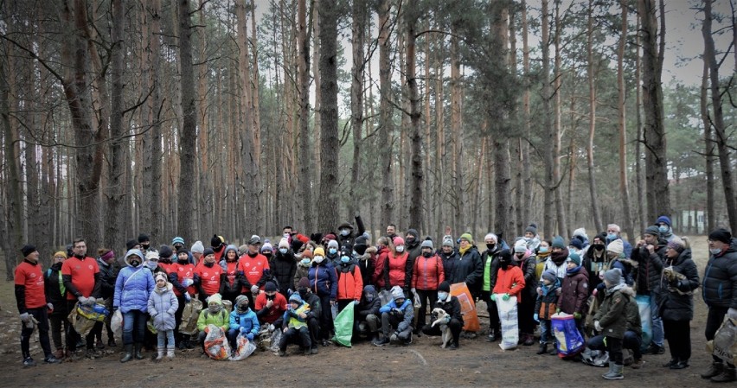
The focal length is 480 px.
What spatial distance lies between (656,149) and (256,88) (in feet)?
55.7

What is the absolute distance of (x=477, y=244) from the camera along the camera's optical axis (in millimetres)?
32312

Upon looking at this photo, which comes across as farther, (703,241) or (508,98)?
(703,241)

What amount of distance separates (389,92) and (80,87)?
993 centimetres

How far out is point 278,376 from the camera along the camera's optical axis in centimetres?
714

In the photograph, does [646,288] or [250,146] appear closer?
[646,288]

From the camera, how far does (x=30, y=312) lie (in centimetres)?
803

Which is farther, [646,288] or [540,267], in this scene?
[540,267]

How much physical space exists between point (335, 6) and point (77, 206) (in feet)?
85.3

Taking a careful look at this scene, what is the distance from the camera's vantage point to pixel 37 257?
324 inches

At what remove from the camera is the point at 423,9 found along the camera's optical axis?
36.8ft

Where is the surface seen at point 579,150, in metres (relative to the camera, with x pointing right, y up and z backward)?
(16.25, 3.34, -37.25)

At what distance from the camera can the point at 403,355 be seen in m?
8.22

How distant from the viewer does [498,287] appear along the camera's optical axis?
877 cm

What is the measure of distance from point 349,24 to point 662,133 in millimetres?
8187

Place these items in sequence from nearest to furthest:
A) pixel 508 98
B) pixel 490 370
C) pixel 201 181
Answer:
1. pixel 490 370
2. pixel 508 98
3. pixel 201 181

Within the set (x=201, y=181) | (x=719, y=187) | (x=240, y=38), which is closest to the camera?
(x=240, y=38)

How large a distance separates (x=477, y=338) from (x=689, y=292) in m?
3.99

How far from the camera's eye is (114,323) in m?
8.55

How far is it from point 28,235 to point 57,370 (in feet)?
77.0

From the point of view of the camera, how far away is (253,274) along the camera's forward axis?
31.1ft

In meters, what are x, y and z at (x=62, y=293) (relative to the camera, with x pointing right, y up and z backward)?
(-5.32, -1.73, -8.41)

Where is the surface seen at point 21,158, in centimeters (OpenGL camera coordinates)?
(-1657, 169, -2303)
